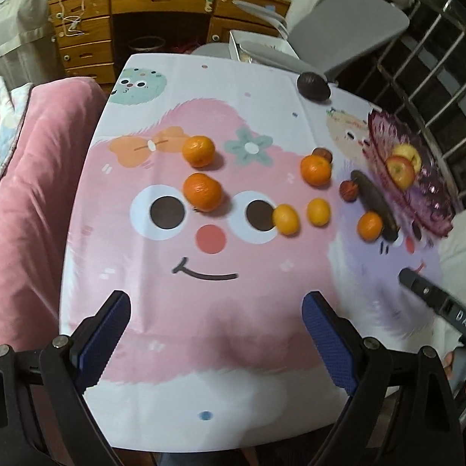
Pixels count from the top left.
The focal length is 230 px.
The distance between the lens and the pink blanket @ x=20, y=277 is 33.6 centimeters.
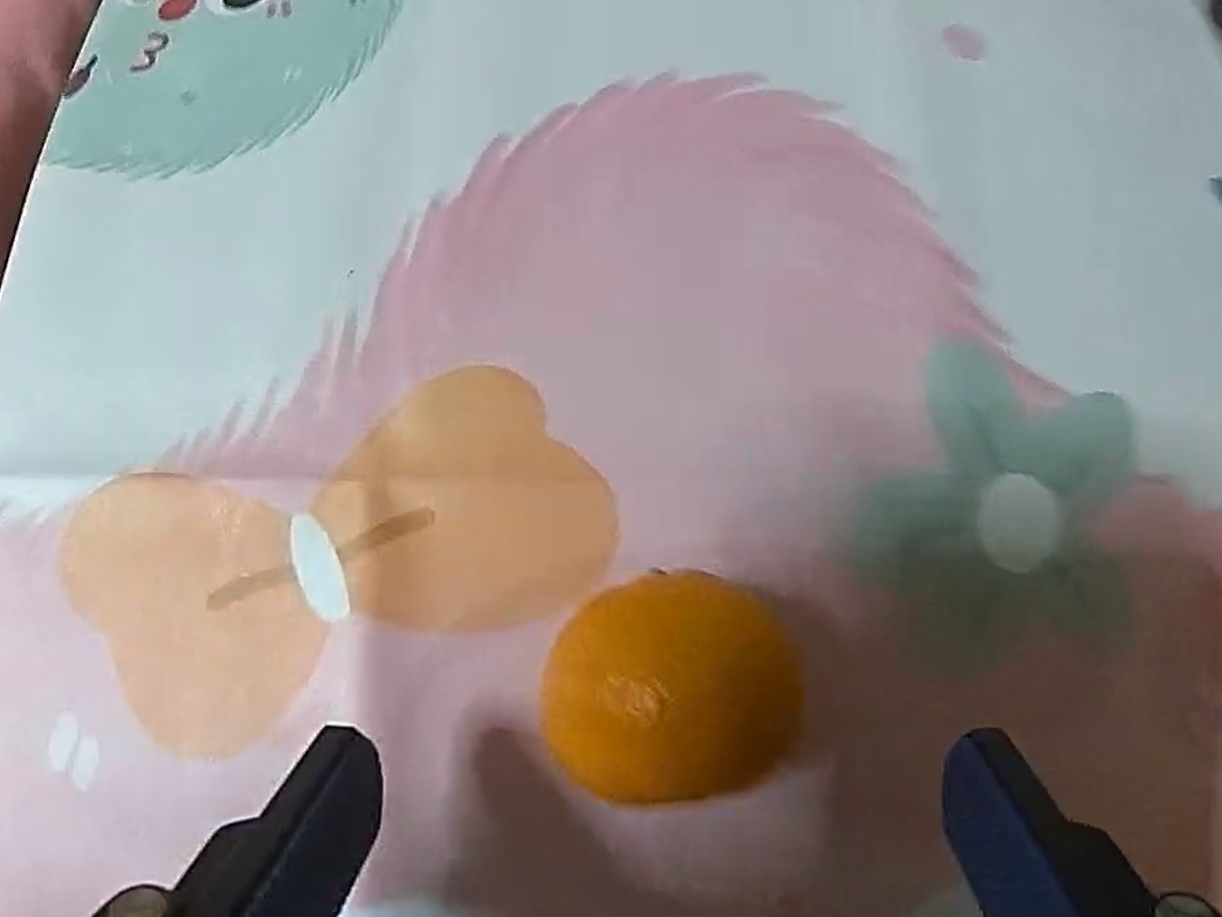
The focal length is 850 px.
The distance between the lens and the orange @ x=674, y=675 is 11.6 centimeters.
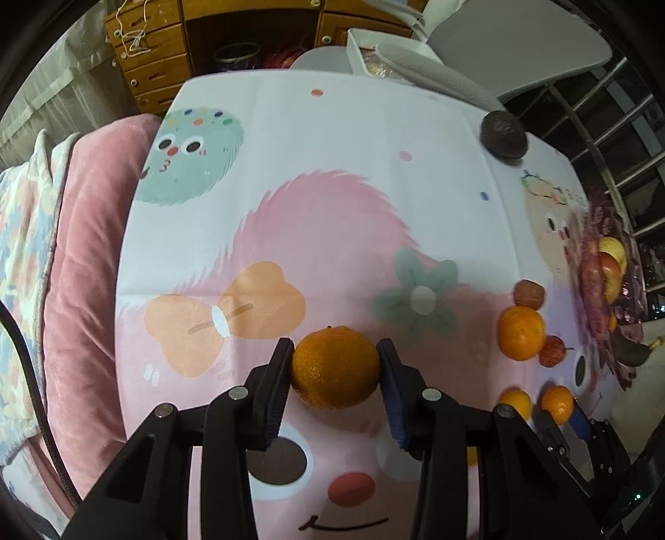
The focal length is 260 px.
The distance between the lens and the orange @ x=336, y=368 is 9.0 centimeters.
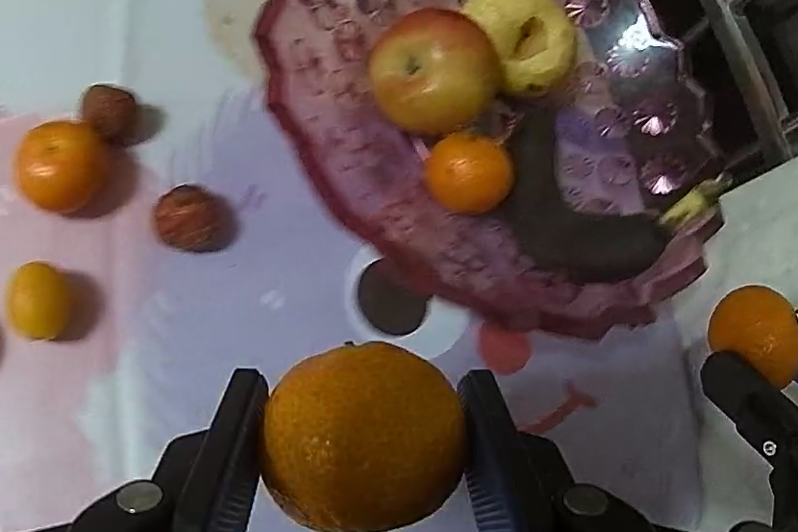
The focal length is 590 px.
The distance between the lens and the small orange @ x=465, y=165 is 28.8 centimeters.
